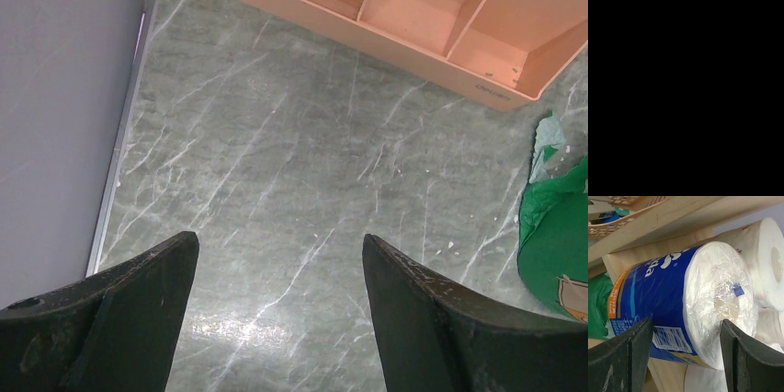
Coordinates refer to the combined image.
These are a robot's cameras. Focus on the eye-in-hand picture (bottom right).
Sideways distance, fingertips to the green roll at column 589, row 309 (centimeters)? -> left: 14.7 centimeters
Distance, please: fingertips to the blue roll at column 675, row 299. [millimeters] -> 24 millimeters
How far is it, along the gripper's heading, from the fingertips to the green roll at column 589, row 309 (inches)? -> 3.3 inches
